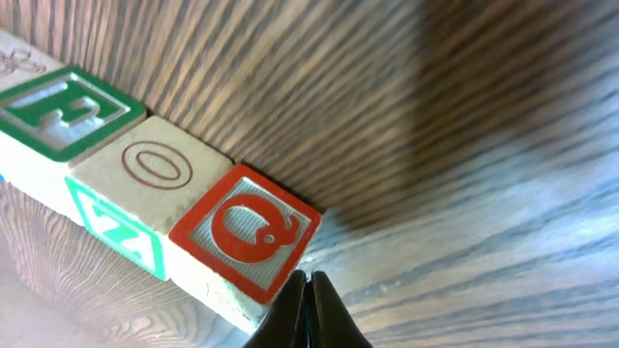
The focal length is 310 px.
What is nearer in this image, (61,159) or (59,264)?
(61,159)

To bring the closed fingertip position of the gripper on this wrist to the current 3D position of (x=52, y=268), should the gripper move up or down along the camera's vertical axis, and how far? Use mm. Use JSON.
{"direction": "down", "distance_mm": 69}

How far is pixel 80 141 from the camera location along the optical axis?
0.084m

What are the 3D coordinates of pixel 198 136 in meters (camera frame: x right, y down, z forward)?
(-0.033, -0.011, 0.096)

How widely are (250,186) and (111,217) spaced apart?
0.124 ft

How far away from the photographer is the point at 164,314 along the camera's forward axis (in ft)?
0.833

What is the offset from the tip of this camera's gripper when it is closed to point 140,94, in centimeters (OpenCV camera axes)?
(-5.0, -5.9, 0.0)

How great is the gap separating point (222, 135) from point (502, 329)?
0.101m

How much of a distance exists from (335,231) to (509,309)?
0.053 metres

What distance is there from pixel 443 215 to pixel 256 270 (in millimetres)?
48

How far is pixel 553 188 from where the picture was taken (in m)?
0.061

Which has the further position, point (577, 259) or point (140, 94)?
point (140, 94)

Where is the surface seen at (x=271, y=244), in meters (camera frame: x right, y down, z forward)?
(-0.009, 0.019, 0.083)

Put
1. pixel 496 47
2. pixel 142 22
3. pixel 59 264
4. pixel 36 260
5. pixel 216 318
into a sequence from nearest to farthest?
pixel 496 47 < pixel 142 22 < pixel 216 318 < pixel 59 264 < pixel 36 260

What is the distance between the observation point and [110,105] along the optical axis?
9.3 cm

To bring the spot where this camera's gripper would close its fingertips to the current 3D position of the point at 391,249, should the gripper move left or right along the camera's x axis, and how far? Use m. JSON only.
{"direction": "right", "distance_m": 0.025}

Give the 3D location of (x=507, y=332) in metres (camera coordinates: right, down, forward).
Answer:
(0.060, 0.048, 0.093)

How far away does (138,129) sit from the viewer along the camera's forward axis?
0.092 meters

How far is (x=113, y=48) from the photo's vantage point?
8.8cm

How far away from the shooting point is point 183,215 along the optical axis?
0.082 metres

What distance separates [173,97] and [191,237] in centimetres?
4.1

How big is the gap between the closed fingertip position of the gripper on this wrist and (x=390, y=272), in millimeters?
27

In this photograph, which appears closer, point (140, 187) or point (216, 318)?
point (140, 187)

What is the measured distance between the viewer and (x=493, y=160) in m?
0.063

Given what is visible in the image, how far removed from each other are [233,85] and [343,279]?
76mm

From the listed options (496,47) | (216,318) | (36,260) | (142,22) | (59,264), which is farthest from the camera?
(36,260)

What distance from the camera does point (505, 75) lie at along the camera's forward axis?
0.173 ft
